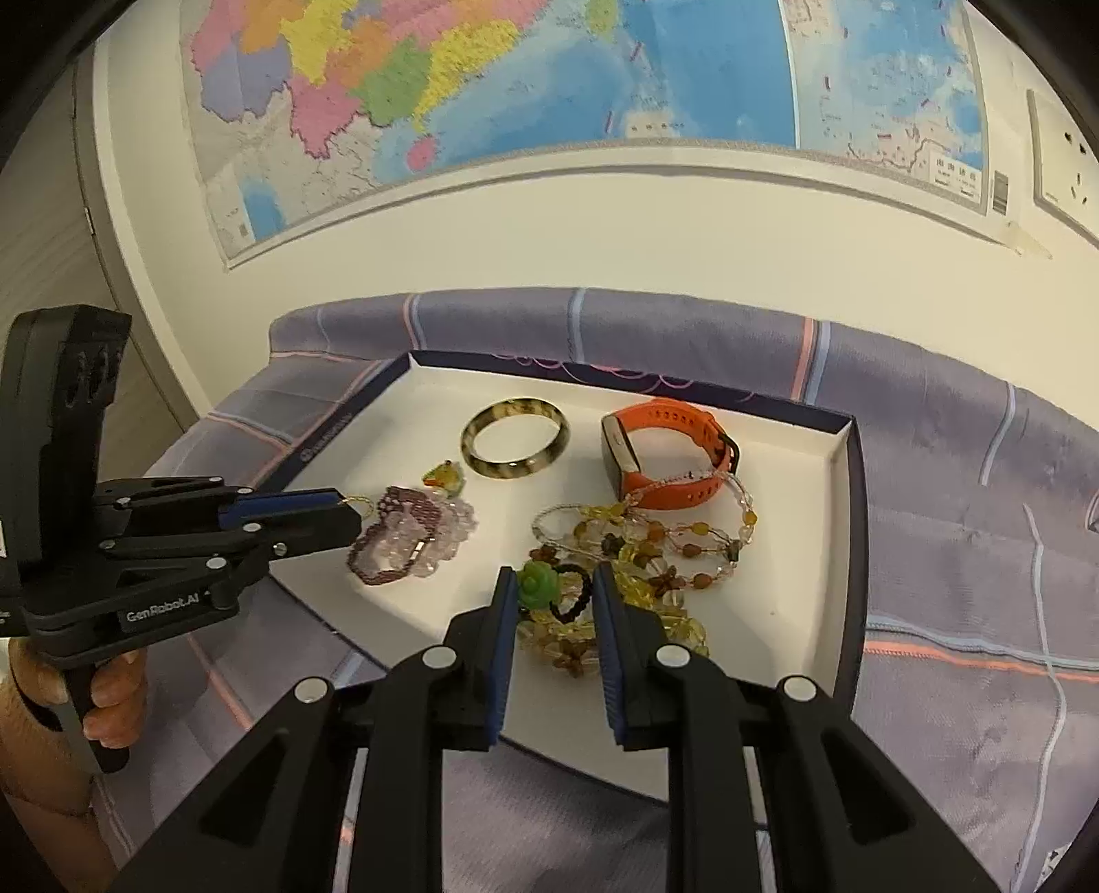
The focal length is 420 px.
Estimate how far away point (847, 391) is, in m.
0.222
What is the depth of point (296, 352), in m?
0.472
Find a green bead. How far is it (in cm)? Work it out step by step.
Pixel: (540, 584)
Endpoints: (537, 560), (540, 608)
Apparent size = √((540 − 537)² + (608 − 560)²) = 48 px
Real size ≈ 1.5 cm
Distance from the camera = focal length × real size ÷ apparent size = 420 × 1.5 ÷ 48 = 13.1 cm
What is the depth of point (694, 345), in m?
0.261
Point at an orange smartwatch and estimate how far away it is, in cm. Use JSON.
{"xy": [681, 417], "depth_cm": 21.7}
